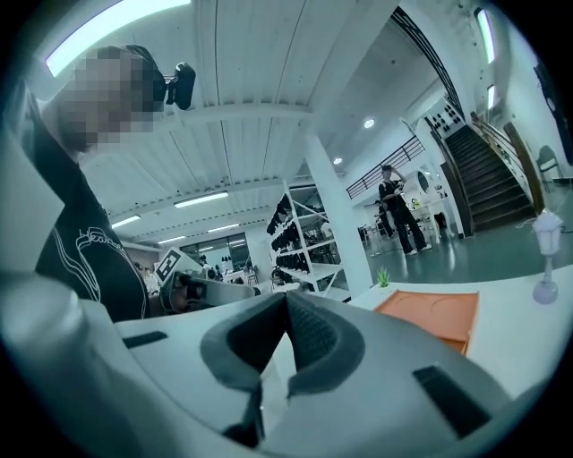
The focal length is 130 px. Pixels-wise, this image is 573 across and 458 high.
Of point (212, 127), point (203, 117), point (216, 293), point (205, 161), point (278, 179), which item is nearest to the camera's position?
point (216, 293)

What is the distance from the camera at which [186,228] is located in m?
4.132

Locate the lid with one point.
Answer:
(431, 316)

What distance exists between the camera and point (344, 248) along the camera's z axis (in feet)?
5.244

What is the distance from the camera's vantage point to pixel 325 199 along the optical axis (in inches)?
69.06

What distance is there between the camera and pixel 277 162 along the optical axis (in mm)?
2692

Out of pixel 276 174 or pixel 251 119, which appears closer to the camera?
pixel 251 119

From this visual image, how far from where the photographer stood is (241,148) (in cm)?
203.4

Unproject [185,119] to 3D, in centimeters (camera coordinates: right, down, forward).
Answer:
(-109.5, -116.3, 102.4)

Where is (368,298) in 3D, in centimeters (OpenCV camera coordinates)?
(34.5, 30.4, 48.3)

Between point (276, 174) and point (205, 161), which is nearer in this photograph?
point (205, 161)

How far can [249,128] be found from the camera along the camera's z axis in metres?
1.685

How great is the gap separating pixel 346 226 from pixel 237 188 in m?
2.511

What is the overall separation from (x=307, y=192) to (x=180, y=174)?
231.9 cm

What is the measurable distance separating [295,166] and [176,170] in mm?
2199

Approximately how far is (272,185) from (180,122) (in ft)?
7.720

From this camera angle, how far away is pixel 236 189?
2.977m

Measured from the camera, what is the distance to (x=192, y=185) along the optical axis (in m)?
2.430
